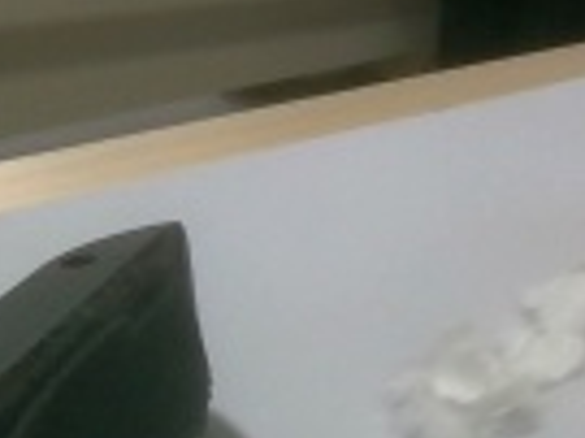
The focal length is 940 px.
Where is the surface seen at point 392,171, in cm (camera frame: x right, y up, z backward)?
(5.2, 2.4, -48.6)

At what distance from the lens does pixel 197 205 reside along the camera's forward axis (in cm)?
46.0

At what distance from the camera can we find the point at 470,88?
2.132ft

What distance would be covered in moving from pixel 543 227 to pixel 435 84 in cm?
25.0

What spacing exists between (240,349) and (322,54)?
58.99 inches

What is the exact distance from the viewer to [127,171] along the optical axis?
0.540m

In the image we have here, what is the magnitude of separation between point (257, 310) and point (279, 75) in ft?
4.734

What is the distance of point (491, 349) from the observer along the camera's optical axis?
13.50 inches

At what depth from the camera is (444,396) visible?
0.310 metres

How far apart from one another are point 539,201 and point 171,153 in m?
0.217

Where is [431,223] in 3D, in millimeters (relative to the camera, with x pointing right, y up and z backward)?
(64, -2, -434)

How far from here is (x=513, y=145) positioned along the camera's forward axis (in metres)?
0.514

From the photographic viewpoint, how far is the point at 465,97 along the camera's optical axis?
63.4cm

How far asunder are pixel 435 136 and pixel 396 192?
0.076 metres

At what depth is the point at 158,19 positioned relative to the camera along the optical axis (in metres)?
1.651

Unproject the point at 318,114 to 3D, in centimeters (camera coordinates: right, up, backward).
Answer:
(1.9, 6.6, -61.0)

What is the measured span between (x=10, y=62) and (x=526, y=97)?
1.153m

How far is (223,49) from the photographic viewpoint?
172.2 centimetres
